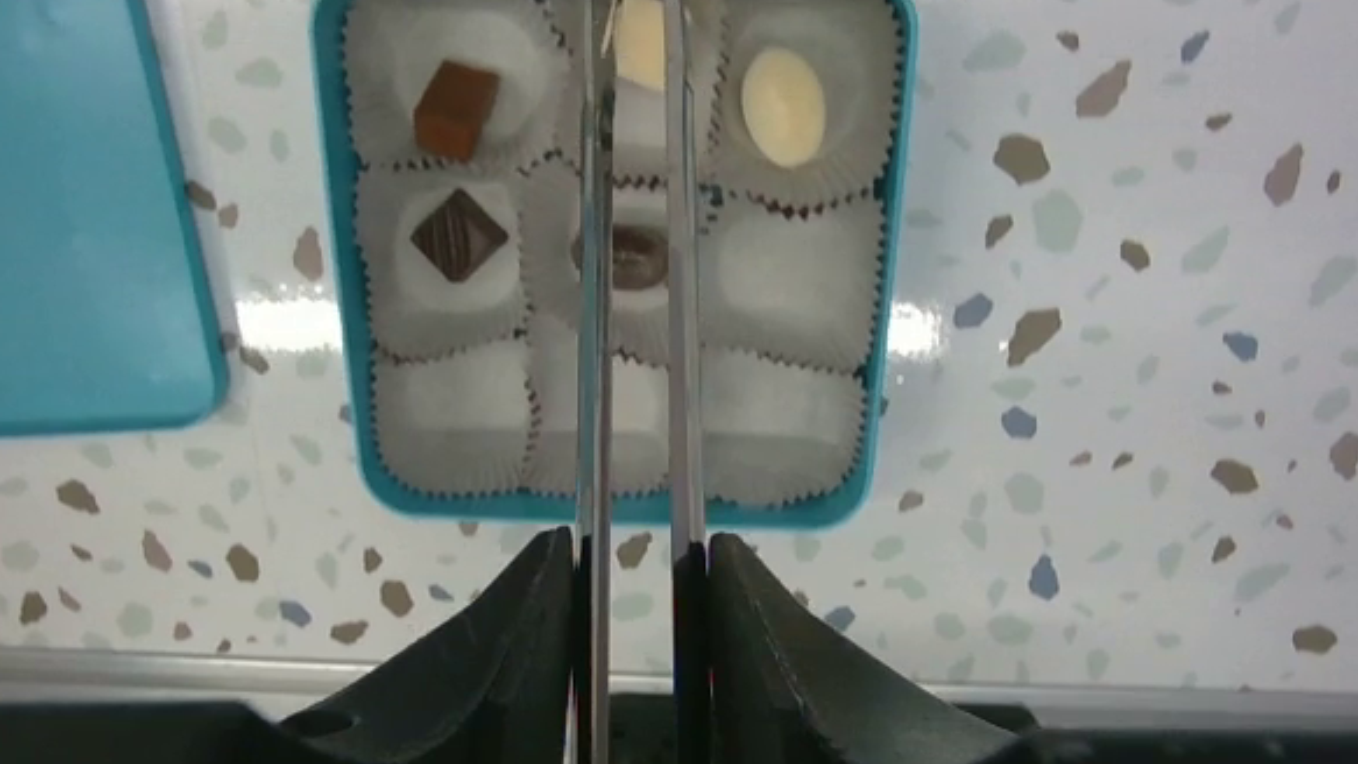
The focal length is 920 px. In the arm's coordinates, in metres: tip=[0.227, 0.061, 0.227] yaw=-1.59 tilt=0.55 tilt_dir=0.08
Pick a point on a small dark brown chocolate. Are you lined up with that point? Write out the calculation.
Small dark brown chocolate: at (457, 238)
Going straight down, the gripper lands at: (681, 310)
Offset right in the picture ≈ -0.082 m
Offset up in the picture ≈ 0.029 m
Picture right, in the arm's axes = (cos(yaw), sin(yaw)) = (cos(-1.59), sin(-1.59)) = (-0.019, -1.000)
Picture up, in the arm's axes = (-sin(yaw), cos(yaw)) = (1.000, -0.019)
Move = offset right * picture right + offset up * picture up = -0.082 * (-0.019, -1.000) + 0.029 * (1.000, -0.019) = (0.031, 0.081) m
Target = tip + move = (0.227, 0.061) + (0.031, 0.081) = (0.258, 0.142) m
Distance to move = sqrt(0.031^2 + 0.081^2) = 0.087 m
Lined up (within 0.02 m)? 0.087 >= 0.02, so no
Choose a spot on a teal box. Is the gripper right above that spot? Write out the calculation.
Teal box: at (504, 506)
Going straight down, the gripper lands at: (681, 310)
Offset right in the picture ≈ -0.066 m
Offset up in the picture ≈ -0.068 m
Picture right, in the arm's axes = (cos(yaw), sin(yaw)) = (cos(-1.59), sin(-1.59)) = (-0.019, -1.000)
Picture up, in the arm's axes = (-sin(yaw), cos(yaw)) = (1.000, -0.019)
Move = offset right * picture right + offset up * picture up = -0.066 * (-0.019, -1.000) + (-0.068) * (1.000, -0.019) = (-0.067, 0.067) m
Target = tip + move = (0.227, 0.061) + (-0.067, 0.067) = (0.160, 0.128) m
Distance to move = sqrt((-0.067)^2 + 0.067^2) = 0.095 m
Lined up (within 0.02 m)? 0.095 >= 0.02, so no
